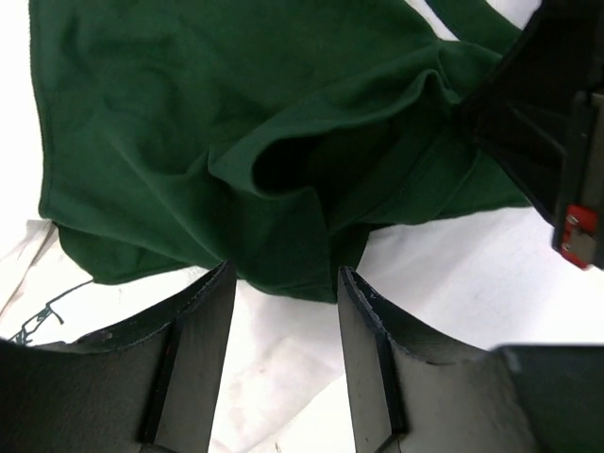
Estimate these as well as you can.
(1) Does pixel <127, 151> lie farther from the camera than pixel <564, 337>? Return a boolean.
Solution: false
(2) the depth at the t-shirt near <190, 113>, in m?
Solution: ~0.187 m
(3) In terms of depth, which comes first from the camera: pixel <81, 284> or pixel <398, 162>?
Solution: pixel <398, 162>
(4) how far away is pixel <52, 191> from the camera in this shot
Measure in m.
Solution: ~0.176 m
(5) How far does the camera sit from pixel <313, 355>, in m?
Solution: ~0.210 m
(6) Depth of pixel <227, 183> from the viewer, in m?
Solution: ~0.173 m
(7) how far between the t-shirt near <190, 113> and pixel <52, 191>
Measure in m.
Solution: ~0.076 m
